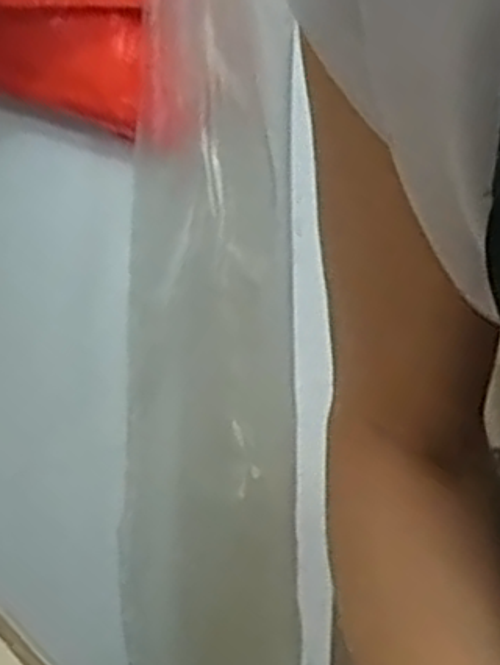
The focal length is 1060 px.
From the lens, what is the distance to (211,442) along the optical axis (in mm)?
930

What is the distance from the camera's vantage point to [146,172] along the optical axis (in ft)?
2.68

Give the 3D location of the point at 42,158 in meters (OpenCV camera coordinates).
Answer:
(-0.164, -0.138, 0.854)

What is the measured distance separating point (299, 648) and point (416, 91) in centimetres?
87.8

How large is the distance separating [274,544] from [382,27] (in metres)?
0.77

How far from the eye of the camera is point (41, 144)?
846 millimetres

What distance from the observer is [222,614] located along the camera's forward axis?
100.5 centimetres

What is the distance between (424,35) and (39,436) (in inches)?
27.93

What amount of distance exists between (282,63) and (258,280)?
0.592ft

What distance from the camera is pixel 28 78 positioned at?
737 millimetres

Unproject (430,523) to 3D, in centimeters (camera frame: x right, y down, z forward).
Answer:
(6.4, 6.8, 37.0)

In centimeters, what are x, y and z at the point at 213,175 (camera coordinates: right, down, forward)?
(-2.9, -12.5, 85.3)

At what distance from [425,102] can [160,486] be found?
661 mm

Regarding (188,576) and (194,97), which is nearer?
(194,97)

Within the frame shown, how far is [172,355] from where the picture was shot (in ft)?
2.88

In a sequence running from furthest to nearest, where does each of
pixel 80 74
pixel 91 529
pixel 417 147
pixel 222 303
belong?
pixel 91 529 > pixel 222 303 > pixel 80 74 > pixel 417 147

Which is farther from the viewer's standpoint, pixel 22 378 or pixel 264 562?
pixel 264 562

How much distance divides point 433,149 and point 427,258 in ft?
0.21

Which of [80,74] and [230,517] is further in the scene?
[230,517]

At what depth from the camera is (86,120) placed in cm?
80.1

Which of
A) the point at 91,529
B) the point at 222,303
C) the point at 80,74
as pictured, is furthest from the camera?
the point at 91,529

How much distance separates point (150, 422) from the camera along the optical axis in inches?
35.04

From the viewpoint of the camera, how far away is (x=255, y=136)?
862mm
